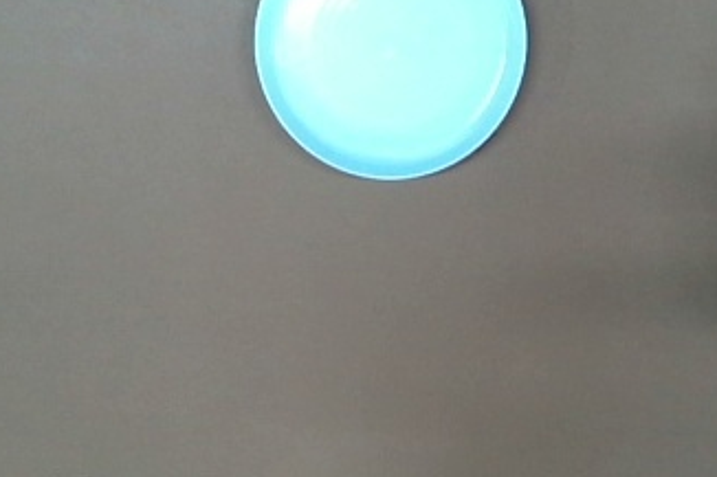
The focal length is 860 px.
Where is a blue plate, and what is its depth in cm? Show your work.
Location: (390, 14)
Endpoints: (256, 41), (526, 41)
Apparent size = 526 − 256 = 270 px
Physical size ≈ 18.5 cm
Distance = focal length × physical size / apparent size = 860 × 18.5 / 270 = 58.9 cm
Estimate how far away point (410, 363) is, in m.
0.639
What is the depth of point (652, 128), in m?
0.598
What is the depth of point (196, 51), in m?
0.604
